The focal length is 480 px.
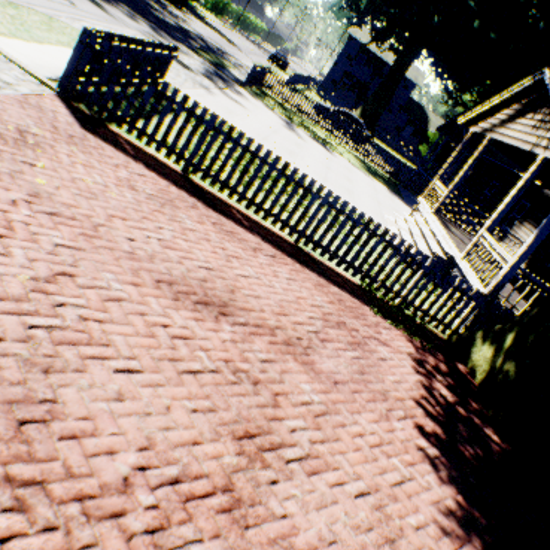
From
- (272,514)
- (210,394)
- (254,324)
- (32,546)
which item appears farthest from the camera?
(254,324)

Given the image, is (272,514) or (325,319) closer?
(272,514)

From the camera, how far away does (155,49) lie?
464 inches

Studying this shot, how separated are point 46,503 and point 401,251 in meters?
7.47

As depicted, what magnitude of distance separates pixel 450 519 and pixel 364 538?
1425 mm

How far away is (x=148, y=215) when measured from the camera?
23.5 ft

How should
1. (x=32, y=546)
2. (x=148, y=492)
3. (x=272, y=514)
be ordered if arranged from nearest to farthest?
(x=32, y=546)
(x=148, y=492)
(x=272, y=514)

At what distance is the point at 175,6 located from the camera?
41.4 m

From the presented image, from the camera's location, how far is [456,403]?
24.7ft

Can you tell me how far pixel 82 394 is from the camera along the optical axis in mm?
4038

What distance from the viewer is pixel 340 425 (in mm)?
5416

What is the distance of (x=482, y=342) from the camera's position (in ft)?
29.6

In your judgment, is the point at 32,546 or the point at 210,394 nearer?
the point at 32,546

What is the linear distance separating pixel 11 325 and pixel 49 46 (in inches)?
349

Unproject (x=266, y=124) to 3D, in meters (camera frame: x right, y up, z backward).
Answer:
(-0.23, 6.03, -19.15)

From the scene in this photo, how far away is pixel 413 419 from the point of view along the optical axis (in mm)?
6373

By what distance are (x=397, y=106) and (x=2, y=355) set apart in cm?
6202

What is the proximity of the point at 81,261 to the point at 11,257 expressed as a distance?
0.66 m

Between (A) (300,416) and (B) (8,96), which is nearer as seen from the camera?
(A) (300,416)

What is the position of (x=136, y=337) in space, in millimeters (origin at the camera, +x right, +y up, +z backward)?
(-1289, -596, -4890)

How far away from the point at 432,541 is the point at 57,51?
11.5m

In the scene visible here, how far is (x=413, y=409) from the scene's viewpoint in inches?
260

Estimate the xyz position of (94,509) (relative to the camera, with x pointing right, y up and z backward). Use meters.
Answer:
(-1.13, -1.50, -3.34)
